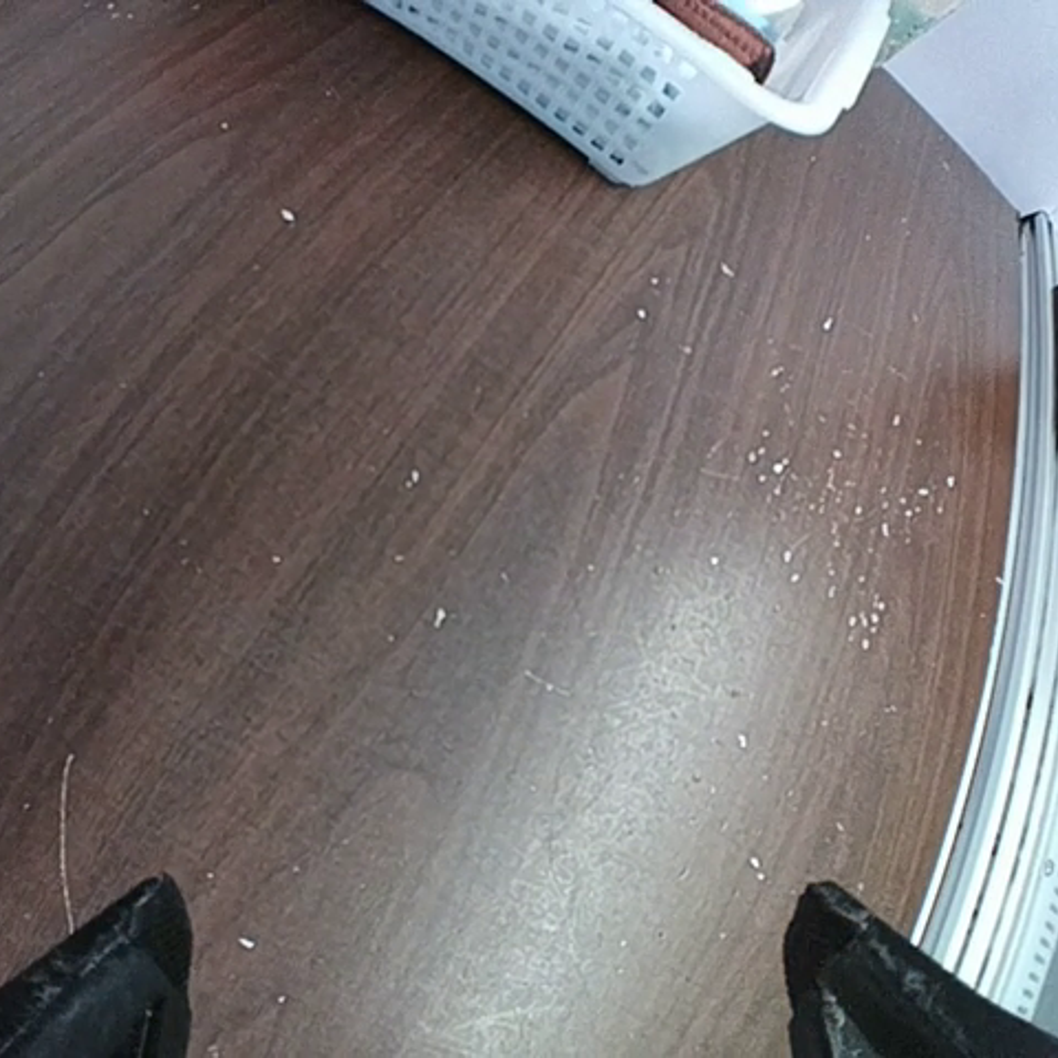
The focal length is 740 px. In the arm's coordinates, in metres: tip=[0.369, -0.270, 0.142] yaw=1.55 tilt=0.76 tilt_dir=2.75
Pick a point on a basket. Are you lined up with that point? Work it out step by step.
Basket: pixel (611, 76)
Where the gripper would land if lowered vertically: (346, 833)
Offset right in the image ≈ 0.073 m
Offset up in the image ≈ 0.274 m
Image right, in the arm's axes = (cos(yaw), sin(yaw)) = (cos(1.55), sin(1.55)) = (0.021, 1.000)
Image up, in the arm's axes = (-sin(yaw), cos(yaw)) = (-1.000, 0.021)
Move = offset right × image right + offset up × image up = 0.073 × (0.021, 1.000) + 0.274 × (-1.000, 0.021) = (-0.272, 0.079) m
Target = tip + move = (0.369, -0.270) + (-0.272, 0.079) = (0.097, -0.191) m
Length of the move = √((-0.272)² + 0.079²) = 0.283 m
Lined up (within 0.02 m)? 0.283 ≥ 0.02, so no
